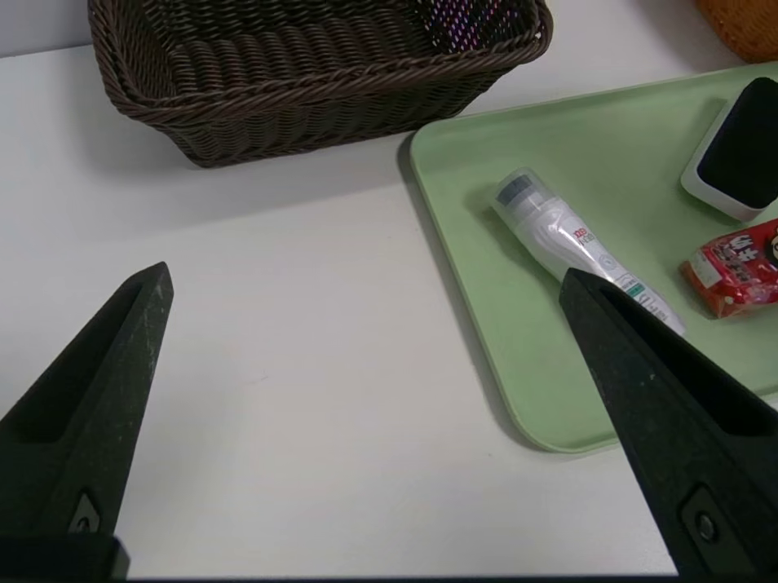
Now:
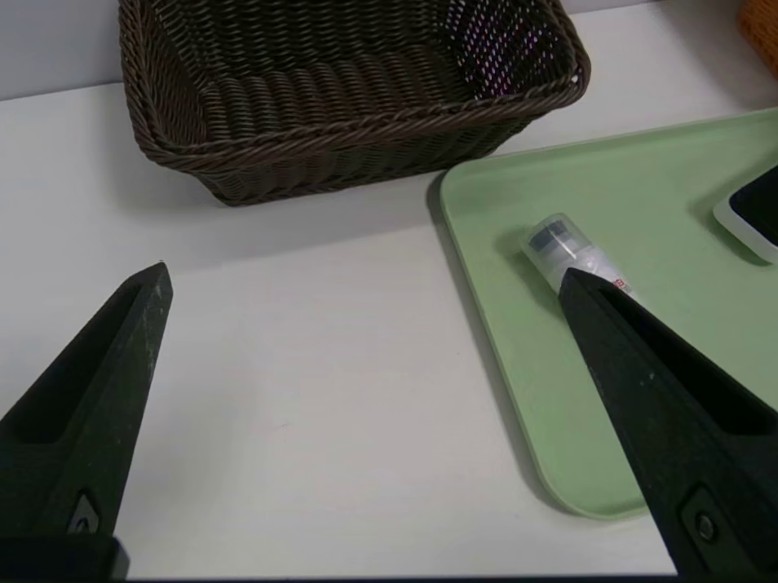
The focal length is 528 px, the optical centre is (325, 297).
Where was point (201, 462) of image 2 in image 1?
[182, 417]
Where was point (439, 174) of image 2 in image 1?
[408, 135]
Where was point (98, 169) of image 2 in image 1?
[65, 133]
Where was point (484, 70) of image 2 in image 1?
[451, 32]
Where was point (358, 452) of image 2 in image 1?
[337, 402]
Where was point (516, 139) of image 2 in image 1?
[483, 99]
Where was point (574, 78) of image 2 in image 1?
[537, 35]
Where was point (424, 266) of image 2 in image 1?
[397, 223]
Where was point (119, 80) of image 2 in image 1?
[86, 41]
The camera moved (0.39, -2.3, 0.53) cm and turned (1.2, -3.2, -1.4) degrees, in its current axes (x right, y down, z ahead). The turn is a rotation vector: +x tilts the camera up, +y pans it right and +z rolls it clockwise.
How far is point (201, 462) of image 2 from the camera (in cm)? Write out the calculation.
Same point in image 1: (182, 417)
Lens distortion: small
Corrected for the turn = (182, 417) rotated by (-1.2, 3.2, 1.4) degrees = (210, 424)
Disparity in y = 424 - 462 = -38 px
Pixels from centre = 424 - 297 = 127 px
Depth = (focal length * move down - pixels from centre * move ahead) / disparity = (528 * (-2.3) - 127 * 0.53) / (-38) = (-1214.4 - 67.31) / (-38) = -1281.71 / (-38) = 33.7 cm
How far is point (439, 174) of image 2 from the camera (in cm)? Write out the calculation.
Same point in image 1: (408, 135)
Lens distortion: small
Corrected for the turn = (408, 135) rotated by (-1.2, 3.2, 1.4) degrees = (442, 148)
Disparity in y = 148 - 174 = -26 px
Pixels from centre = 148 - 297 = -149 px
Depth = (focal length * move down - pixels from centre * move ahead) / disparity = (528 * (-2.3) - (-149) * 0.53) / (-26) = (-1214.4 - (-78.97)) / (-26) = -1135.43 / (-26) = 43.7 cm
